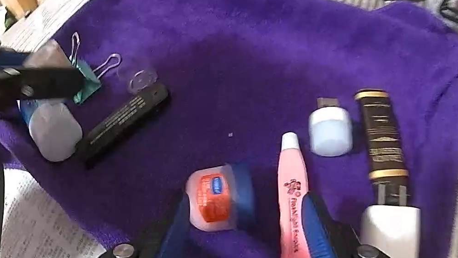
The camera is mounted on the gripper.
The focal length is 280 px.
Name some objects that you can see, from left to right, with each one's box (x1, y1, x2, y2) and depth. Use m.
- small vaseline jar: [185, 163, 255, 232], 0.136 m
- black gold tube: [354, 89, 409, 206], 0.143 m

